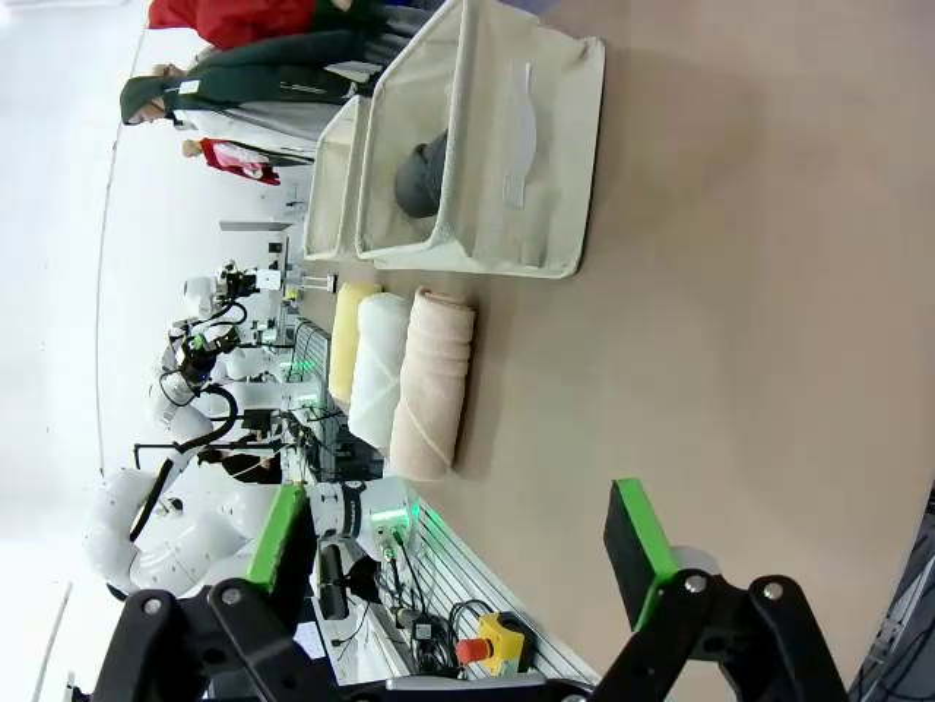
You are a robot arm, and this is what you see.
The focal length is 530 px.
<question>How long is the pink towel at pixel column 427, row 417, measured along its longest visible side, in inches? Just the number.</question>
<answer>8.1</answer>
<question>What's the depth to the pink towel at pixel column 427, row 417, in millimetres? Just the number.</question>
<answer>572</answer>
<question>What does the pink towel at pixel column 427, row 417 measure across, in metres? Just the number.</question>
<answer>0.072</answer>
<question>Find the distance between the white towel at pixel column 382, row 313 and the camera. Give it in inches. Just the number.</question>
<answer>27.7</answer>
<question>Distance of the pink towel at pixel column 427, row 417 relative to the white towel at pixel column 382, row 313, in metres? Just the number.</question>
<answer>0.194</answer>
